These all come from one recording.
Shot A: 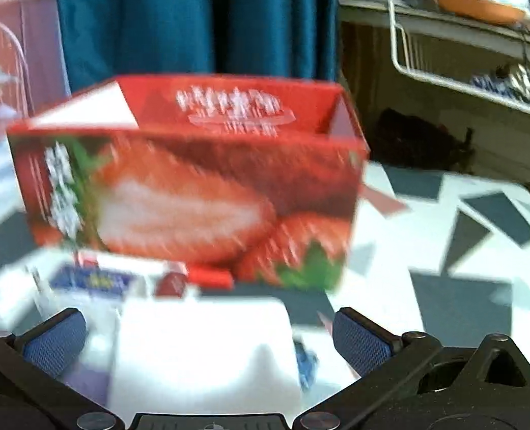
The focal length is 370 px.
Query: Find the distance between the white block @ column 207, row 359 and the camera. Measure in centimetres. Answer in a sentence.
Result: The camera is 20.3 centimetres from the white block @ column 207, row 359.
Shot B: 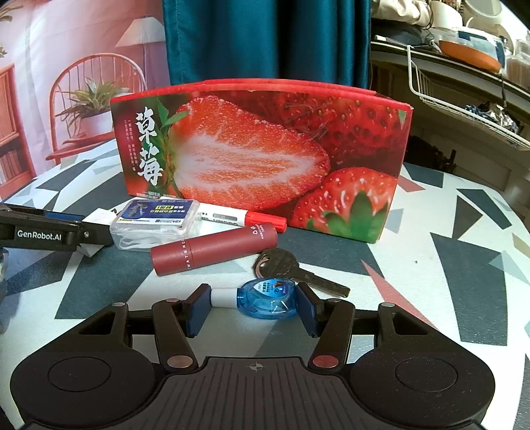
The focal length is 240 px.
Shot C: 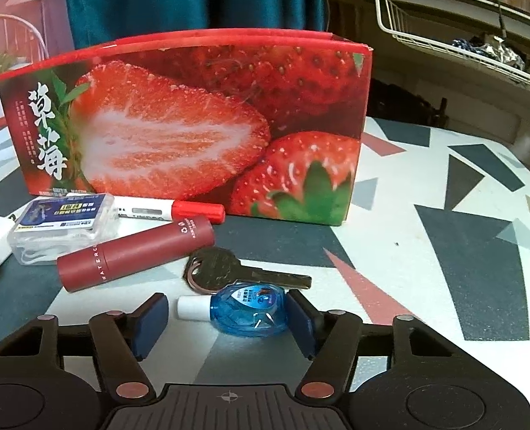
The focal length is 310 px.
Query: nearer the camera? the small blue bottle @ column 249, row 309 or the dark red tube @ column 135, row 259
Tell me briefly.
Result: Should be the small blue bottle.
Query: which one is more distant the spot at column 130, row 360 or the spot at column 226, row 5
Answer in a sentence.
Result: That's the spot at column 226, row 5.
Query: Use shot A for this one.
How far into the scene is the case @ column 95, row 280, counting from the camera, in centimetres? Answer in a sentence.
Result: Its depth is about 26.6 centimetres.
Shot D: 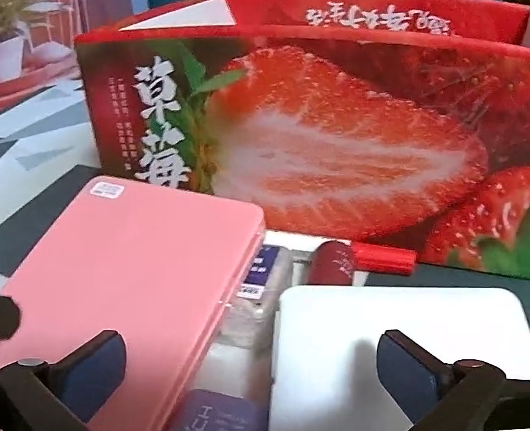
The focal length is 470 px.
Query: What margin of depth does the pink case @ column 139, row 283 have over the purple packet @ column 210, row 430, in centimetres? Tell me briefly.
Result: Roughly 4.4 centimetres farther from the camera.
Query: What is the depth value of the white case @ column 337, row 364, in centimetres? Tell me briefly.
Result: Somewhere near 16.4 centimetres.
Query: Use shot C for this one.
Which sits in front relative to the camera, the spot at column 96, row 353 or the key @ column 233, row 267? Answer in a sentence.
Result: It's the spot at column 96, row 353.
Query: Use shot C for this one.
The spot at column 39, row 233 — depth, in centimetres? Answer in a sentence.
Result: It's roughly 17.2 centimetres from the lens.
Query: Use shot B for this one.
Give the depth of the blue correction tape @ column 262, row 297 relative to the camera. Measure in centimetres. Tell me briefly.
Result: Looks like 13.7 centimetres.
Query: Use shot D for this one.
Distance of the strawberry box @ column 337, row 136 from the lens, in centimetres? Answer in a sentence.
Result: It's 24.1 centimetres away.
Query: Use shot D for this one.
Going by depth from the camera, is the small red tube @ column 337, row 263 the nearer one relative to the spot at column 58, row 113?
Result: Yes
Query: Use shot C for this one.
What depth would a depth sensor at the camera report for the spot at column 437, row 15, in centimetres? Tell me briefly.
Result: 43.2 centimetres from the camera.
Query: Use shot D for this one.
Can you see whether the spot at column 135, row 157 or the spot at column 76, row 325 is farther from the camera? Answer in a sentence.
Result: The farther one is the spot at column 135, row 157.
